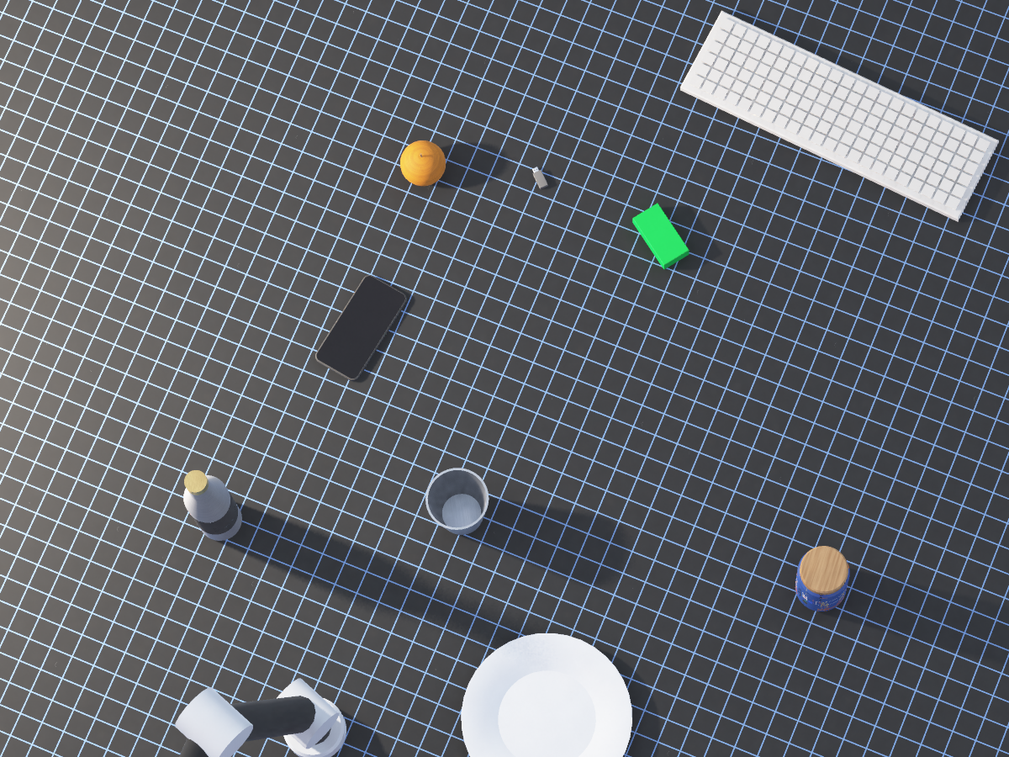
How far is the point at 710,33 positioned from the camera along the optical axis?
4558 mm

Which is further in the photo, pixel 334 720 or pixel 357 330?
pixel 357 330

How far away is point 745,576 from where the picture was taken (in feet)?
14.32

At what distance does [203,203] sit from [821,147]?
875mm

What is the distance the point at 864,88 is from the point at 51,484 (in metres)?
1.26

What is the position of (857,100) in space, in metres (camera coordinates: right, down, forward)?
(0.496, -0.391, 4.516)

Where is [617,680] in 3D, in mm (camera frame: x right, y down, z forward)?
(152, 405, 4322)

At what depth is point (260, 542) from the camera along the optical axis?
4.42 metres

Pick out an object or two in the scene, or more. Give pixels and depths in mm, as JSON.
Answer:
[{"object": "cup", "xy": [457, 500], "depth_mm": 4412}, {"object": "phone", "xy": [361, 327], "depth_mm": 4479}]

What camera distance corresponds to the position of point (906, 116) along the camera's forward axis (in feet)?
14.79

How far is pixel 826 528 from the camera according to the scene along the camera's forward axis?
4377 mm

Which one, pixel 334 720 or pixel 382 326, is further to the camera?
pixel 382 326

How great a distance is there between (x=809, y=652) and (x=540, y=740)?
38.2cm

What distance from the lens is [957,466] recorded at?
4.39 metres

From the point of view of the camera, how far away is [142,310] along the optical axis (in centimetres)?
451.2

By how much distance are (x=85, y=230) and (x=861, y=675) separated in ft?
4.12

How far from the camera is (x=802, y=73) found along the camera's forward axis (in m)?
4.53

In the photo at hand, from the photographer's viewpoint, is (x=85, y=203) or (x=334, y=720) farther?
(x=85, y=203)
